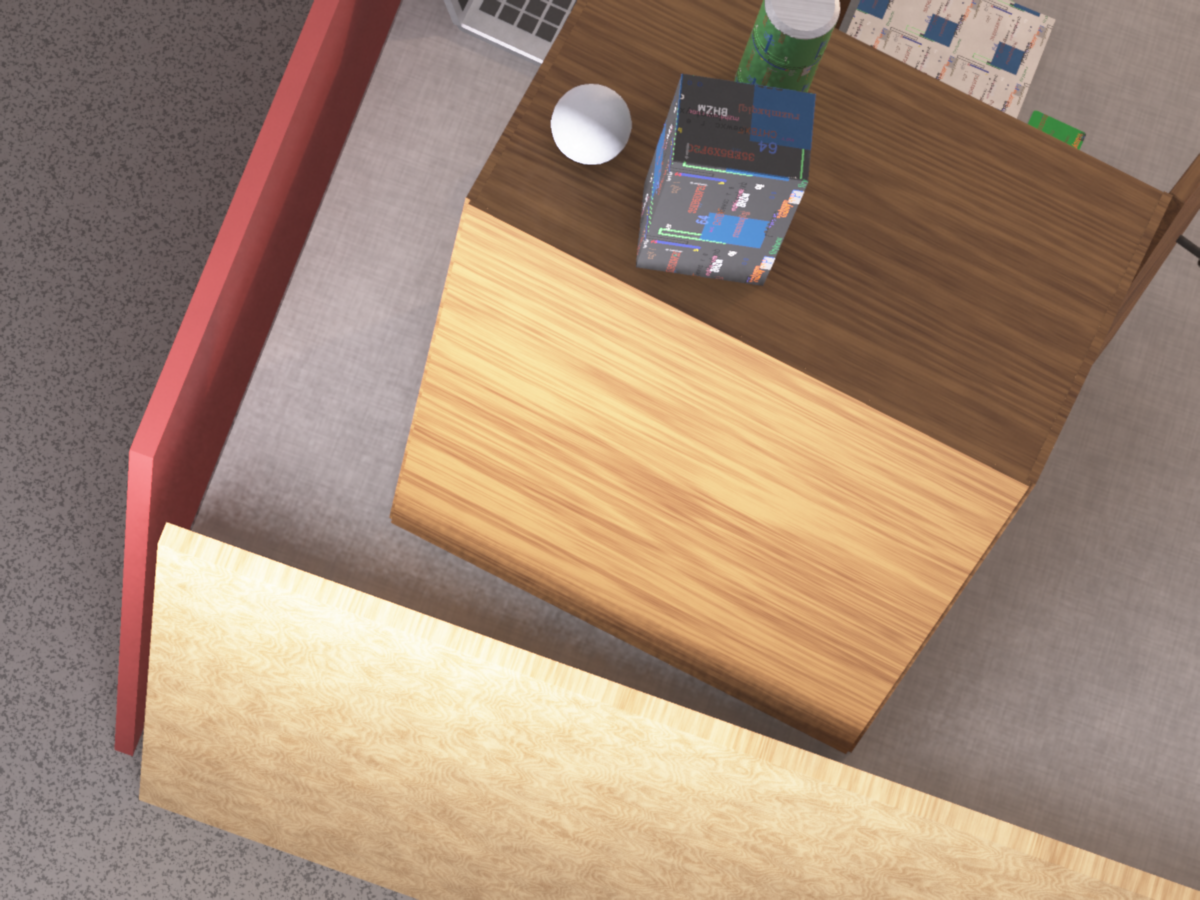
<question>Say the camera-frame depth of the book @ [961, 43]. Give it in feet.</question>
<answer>About 11.5 feet.</answer>
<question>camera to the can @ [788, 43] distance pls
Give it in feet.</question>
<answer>About 8.5 feet.</answer>
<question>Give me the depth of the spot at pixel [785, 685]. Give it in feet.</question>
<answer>About 10.4 feet.</answer>
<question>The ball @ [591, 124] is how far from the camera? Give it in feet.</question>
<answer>About 8.6 feet.</answer>
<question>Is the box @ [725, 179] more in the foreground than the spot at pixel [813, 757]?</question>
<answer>Yes.</answer>
